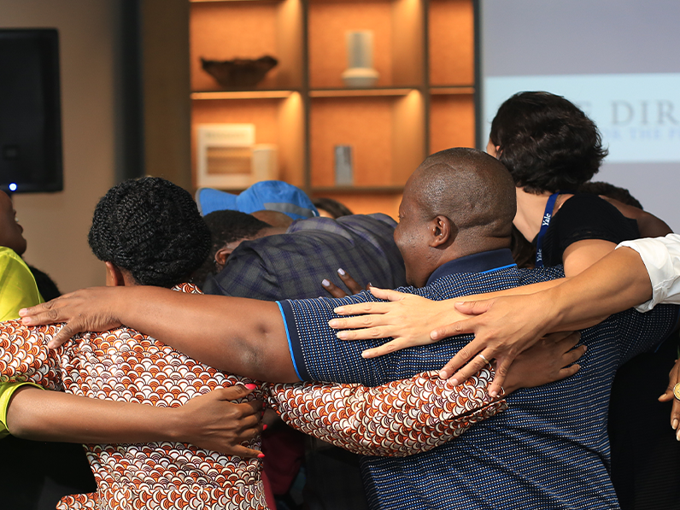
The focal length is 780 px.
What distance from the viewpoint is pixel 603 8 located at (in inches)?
161

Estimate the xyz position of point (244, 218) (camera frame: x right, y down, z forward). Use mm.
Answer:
(-252, -98, 2093)

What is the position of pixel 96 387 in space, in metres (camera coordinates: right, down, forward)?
(-0.40, 0.22, 1.31)

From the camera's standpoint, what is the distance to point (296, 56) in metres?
5.42

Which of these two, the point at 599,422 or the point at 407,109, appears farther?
the point at 407,109

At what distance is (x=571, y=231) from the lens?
5.13ft

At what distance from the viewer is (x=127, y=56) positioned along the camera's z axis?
5882 mm

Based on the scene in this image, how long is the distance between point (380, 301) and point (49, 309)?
1.80ft

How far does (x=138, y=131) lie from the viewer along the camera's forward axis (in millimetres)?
6011

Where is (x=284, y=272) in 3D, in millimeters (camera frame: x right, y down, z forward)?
(-114, 35, 1609)

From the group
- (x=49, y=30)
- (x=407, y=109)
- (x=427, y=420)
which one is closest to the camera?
(x=427, y=420)

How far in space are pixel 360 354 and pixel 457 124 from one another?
14.3 feet

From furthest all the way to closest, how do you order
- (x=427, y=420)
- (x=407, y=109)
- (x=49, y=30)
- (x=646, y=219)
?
(x=407, y=109)
(x=49, y=30)
(x=646, y=219)
(x=427, y=420)

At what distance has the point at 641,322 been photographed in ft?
4.65

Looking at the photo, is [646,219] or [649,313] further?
[646,219]

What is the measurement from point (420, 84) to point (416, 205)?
13.3 ft

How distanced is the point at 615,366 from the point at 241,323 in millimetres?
680

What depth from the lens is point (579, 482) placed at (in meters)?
1.32

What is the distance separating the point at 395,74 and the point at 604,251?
4.13 metres

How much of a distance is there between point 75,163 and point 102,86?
644 millimetres

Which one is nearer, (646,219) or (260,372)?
(260,372)

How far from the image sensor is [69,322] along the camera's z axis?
128cm

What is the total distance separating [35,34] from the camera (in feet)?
10.9
